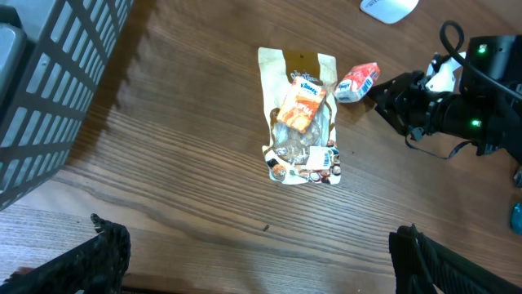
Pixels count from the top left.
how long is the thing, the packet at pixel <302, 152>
Approximately 22 centimeters.
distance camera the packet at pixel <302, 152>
I'd estimate 43 centimeters.
